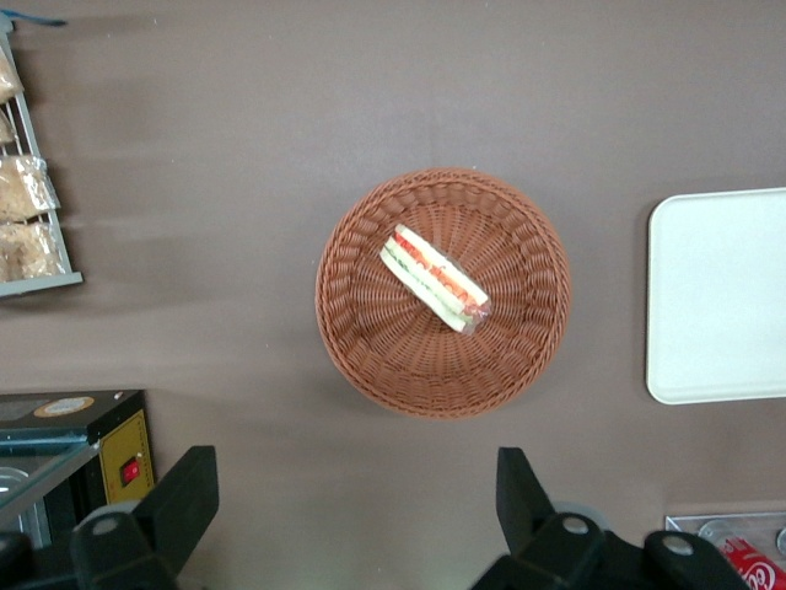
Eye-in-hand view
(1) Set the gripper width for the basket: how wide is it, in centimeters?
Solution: ~29.2 cm.
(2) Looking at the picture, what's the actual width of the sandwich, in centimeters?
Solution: ~5.1 cm.
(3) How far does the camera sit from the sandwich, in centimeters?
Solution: ~50.5 cm.
